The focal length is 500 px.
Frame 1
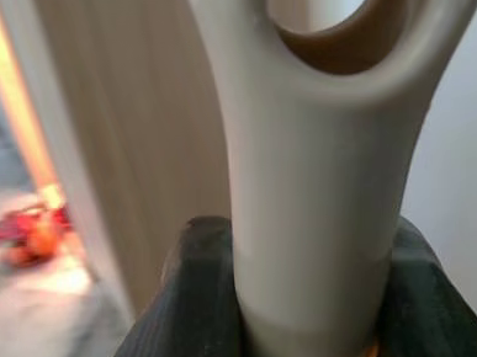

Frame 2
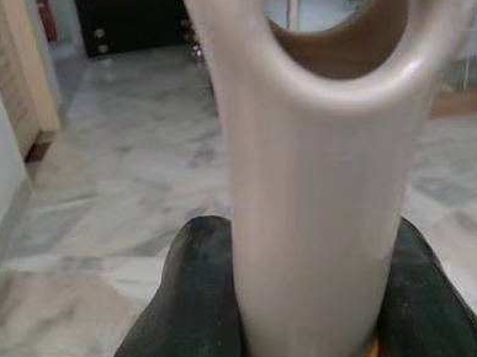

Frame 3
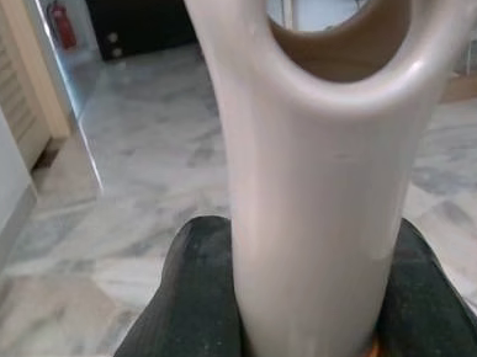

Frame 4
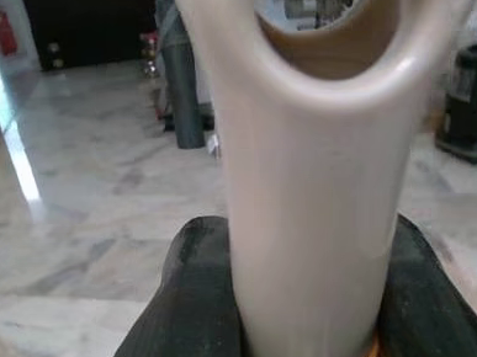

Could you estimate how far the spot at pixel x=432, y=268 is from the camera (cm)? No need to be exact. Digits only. 8
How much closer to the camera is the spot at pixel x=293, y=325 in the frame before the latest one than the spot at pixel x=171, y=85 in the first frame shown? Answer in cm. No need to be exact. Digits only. 78
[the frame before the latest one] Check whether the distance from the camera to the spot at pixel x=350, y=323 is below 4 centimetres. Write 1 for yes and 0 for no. 0
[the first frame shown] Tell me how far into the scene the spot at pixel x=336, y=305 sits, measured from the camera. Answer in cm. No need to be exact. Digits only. 6
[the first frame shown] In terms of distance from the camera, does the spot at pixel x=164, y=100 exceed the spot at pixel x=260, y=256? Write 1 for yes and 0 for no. 1
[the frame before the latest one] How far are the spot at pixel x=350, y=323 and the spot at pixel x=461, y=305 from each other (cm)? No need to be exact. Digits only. 2
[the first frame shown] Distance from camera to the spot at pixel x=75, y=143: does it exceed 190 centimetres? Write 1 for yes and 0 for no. 0
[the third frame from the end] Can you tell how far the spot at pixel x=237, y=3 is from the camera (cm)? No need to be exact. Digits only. 7
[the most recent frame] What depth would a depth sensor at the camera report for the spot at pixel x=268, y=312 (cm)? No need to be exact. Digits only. 6
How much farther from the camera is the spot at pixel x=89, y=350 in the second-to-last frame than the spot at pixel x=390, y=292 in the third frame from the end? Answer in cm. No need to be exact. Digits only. 112
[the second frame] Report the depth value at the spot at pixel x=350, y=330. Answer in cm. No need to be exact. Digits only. 6
